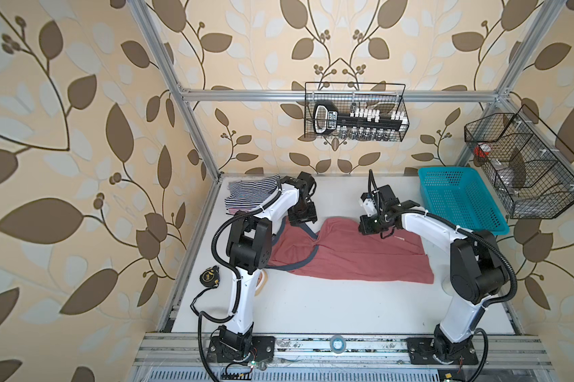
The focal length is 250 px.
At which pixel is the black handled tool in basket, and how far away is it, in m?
(326, 117), 0.847 m
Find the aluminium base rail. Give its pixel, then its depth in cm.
(514, 364), 74.8 cm
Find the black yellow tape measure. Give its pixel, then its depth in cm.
(210, 277), 87.5 cm
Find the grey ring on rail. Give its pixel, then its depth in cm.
(337, 343), 76.6 cm
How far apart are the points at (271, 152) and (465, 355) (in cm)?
104.0
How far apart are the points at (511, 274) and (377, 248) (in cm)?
54.6
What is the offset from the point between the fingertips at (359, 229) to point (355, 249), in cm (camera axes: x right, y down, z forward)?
-1.2, 7.9, 2.4
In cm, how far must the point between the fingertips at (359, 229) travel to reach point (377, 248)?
10.9
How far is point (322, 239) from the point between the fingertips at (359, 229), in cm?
15.3
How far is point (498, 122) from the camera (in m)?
0.952
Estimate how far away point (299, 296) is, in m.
0.901
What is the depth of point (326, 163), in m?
1.214
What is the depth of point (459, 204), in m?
1.111
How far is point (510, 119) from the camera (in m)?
0.841
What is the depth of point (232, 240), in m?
0.588
